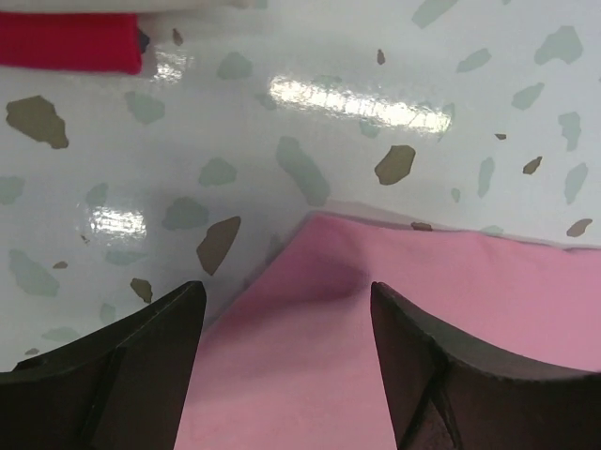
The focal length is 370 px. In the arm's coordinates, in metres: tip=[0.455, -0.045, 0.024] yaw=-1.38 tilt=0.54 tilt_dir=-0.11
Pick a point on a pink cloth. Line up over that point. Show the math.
Pink cloth: at (286, 372)
Spot straight below the gripper: (282, 275)
Error right in the image ≈ 0.002 m
Error up in the image ≈ -0.053 m
Image right, in the arm's axes = (cos(yaw), sin(yaw)) = (cos(-1.38), sin(-1.38)) = (0.190, -0.982)
Image up, in the arm's axes = (-sin(yaw), cos(yaw)) = (0.982, 0.190)
Move = error right × image right + error up × image up = 0.002 × (0.190, -0.982) + (-0.053) × (0.982, 0.190) = (-0.052, -0.012) m
New position = tip + move = (0.455, -0.045) + (-0.052, -0.012) = (0.403, -0.057) m
Distance to move = √((-0.052)² + (-0.012)²) = 0.053 m
Lined up before moving (within 0.02 m)? 0.053 ≥ 0.02, so no
